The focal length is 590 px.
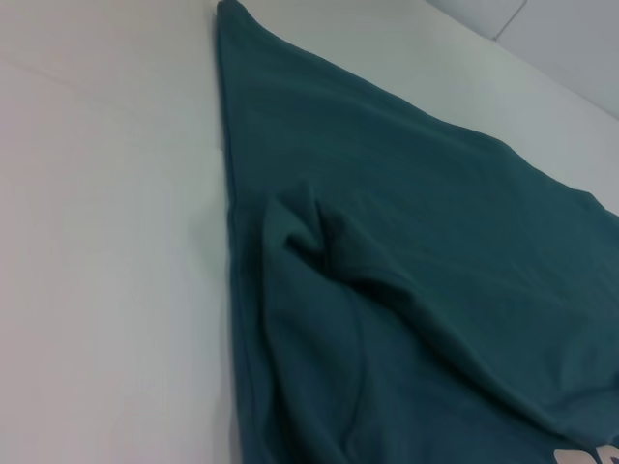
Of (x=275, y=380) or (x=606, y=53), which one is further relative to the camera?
(x=606, y=53)

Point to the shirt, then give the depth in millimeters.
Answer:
(388, 243), 345 millimeters

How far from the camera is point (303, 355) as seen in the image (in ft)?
0.774

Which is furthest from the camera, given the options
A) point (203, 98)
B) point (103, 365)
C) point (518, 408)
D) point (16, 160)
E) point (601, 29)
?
point (601, 29)

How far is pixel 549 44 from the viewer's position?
3.005 feet

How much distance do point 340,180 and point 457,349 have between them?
12.8 centimetres

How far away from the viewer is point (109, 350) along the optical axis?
203mm

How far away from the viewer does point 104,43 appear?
331 mm

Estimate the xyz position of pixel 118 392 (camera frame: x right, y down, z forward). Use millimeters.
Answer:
(-60, 52, 194)

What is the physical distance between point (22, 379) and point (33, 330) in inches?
0.72

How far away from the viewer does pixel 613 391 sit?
36.8cm

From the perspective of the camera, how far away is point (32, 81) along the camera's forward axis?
277mm

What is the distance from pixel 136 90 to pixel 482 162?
1.024ft

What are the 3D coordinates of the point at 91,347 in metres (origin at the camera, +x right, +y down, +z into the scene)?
(-0.071, 0.038, 0.200)

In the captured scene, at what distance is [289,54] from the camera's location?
0.444 m

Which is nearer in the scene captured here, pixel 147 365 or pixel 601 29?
pixel 147 365

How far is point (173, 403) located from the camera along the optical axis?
203mm

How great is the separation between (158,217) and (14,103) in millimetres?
80
